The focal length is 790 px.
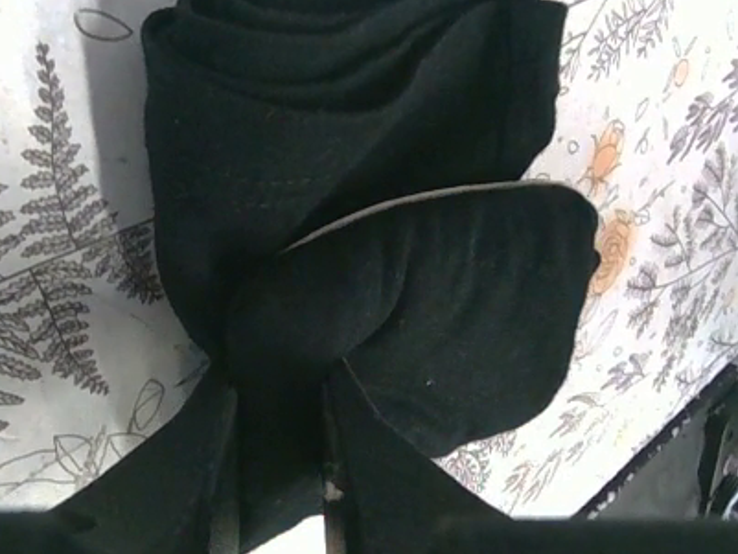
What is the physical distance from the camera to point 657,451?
0.369 m

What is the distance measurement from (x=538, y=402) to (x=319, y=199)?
0.079 meters

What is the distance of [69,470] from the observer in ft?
0.452

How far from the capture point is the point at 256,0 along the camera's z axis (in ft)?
0.408

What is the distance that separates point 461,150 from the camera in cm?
15.9

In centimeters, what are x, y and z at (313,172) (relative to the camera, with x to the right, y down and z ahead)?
(-1.0, -1.8, 13.3)

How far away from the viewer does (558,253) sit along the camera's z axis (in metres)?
0.164

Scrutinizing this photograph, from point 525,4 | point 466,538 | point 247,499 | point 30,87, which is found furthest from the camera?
point 525,4

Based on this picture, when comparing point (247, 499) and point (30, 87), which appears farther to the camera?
point (247, 499)

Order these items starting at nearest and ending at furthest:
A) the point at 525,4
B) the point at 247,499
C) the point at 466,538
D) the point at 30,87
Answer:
the point at 466,538 < the point at 30,87 < the point at 247,499 < the point at 525,4

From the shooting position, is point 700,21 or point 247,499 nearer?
point 247,499

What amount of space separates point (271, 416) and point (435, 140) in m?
0.061

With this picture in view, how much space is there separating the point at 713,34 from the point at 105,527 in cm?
27.1

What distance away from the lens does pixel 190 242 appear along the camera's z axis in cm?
12.8

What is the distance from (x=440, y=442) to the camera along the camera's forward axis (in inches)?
6.81

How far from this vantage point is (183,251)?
12.8 cm

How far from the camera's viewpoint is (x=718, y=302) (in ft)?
1.217

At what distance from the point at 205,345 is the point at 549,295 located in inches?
2.79

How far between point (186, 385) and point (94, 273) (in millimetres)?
33

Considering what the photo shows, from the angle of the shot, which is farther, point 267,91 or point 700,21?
point 700,21

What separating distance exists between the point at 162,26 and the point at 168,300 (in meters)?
0.049

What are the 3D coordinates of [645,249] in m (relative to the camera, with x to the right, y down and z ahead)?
(0.097, -0.010, 0.292)

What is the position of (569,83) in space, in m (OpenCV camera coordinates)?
(0.054, -0.052, 0.219)
